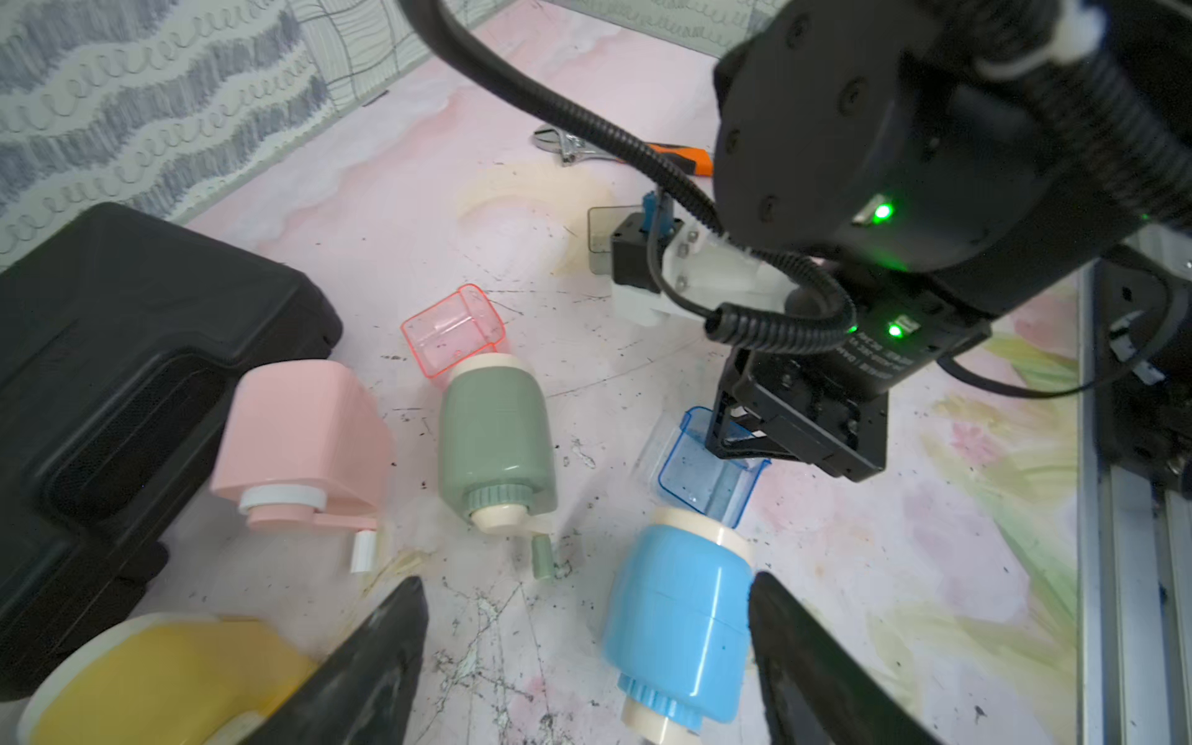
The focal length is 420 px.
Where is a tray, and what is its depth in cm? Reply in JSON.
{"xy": [699, 476], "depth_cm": 27.4}
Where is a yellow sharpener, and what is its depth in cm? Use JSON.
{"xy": [160, 670], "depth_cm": 15.8}
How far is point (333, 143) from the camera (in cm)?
43.4
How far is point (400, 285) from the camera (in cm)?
34.7
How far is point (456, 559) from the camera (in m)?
0.249
